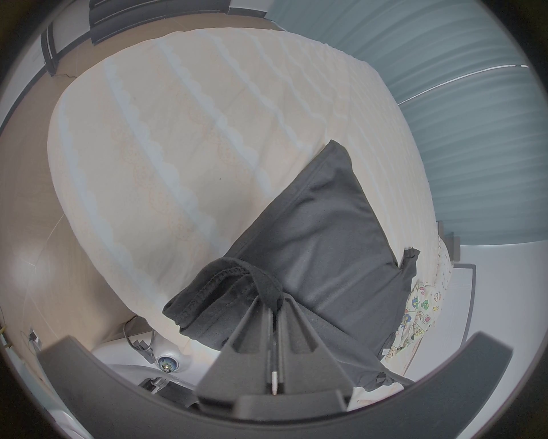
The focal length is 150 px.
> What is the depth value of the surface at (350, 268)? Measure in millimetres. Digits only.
201
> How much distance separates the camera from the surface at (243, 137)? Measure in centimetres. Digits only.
14.9
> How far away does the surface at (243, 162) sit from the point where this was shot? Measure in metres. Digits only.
0.147
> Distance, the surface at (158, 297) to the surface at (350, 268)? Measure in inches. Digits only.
9.5
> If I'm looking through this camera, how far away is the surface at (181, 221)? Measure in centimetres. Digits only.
11.7
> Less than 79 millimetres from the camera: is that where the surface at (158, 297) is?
no
